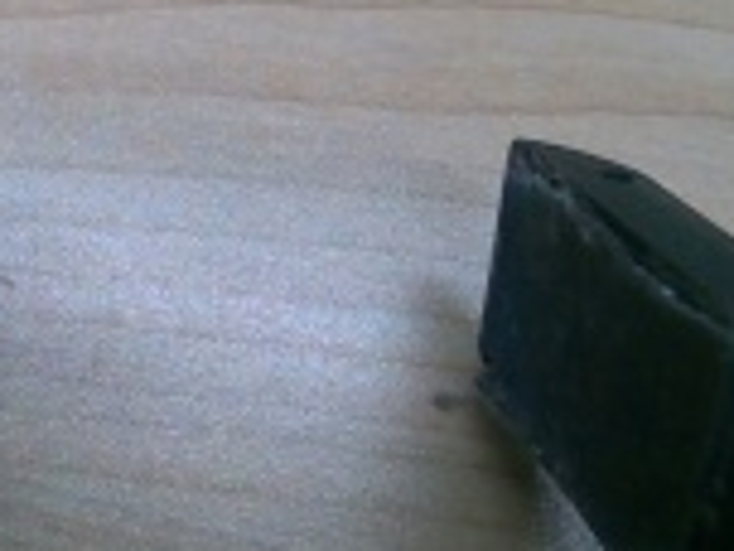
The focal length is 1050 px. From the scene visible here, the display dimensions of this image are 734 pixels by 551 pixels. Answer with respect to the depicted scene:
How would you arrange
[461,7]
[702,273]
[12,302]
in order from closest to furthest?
[702,273]
[12,302]
[461,7]

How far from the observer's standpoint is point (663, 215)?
84 mm

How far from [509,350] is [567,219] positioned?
1.4 cm

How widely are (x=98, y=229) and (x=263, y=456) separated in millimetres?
29

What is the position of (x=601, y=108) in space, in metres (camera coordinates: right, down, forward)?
(0.026, -0.020, 0.131)

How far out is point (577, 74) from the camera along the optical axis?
133 mm

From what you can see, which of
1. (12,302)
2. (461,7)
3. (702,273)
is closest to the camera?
(702,273)

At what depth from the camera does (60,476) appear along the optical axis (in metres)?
0.10

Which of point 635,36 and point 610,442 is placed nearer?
point 610,442

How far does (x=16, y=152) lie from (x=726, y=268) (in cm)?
7.2

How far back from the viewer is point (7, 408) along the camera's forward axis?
101mm

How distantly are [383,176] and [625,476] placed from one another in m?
0.05

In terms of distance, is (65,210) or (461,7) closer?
(65,210)

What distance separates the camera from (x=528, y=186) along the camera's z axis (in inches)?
3.59

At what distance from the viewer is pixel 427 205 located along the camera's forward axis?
0.397ft

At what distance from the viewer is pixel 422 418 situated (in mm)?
111

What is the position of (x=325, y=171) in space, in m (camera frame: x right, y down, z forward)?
(-0.005, -0.012, 0.120)

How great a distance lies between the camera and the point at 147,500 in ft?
0.33

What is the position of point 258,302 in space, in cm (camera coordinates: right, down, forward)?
(-1.2, 0.3, 11.2)

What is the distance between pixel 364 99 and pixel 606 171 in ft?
0.13

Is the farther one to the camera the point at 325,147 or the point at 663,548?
the point at 325,147

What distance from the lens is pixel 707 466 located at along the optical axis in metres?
0.07

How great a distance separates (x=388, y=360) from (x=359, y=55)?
0.125 feet
